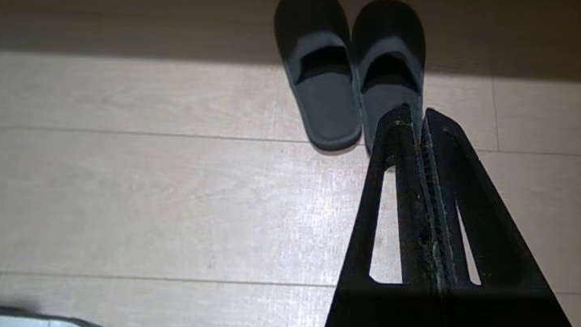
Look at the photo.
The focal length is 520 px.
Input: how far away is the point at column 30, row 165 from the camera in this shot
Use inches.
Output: 30.2
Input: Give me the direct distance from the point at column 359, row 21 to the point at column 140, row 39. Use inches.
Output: 13.1
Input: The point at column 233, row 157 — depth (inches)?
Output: 29.4
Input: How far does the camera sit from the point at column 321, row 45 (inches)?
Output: 28.3
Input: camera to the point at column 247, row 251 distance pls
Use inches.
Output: 27.4
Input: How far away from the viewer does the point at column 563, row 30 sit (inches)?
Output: 30.4
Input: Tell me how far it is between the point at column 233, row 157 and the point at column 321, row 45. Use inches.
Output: 7.8
